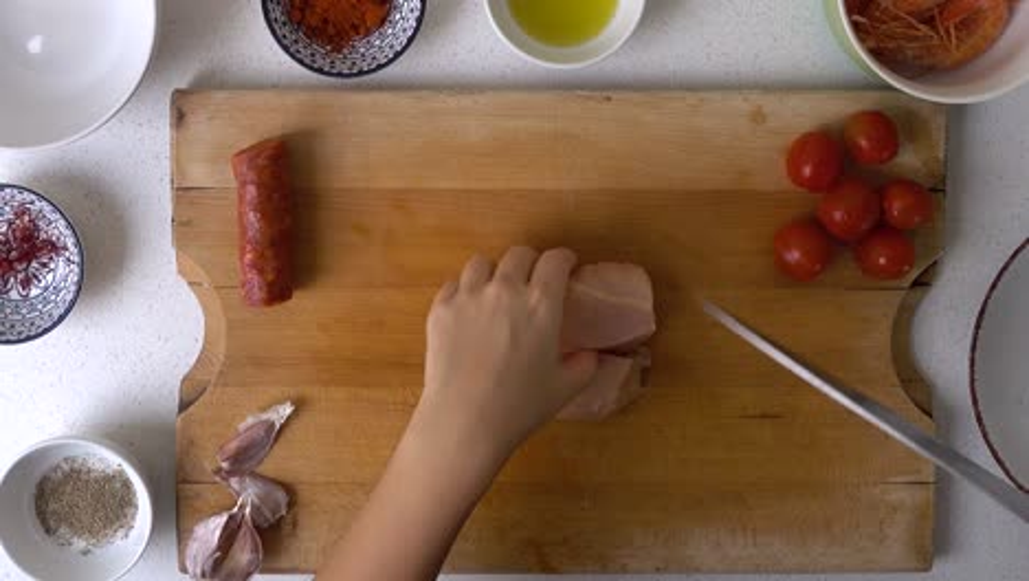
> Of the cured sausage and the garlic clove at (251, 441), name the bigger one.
cured sausage
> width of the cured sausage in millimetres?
29
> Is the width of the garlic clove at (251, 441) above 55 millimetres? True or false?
False
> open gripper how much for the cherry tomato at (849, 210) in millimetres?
34
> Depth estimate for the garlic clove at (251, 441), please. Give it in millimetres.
937
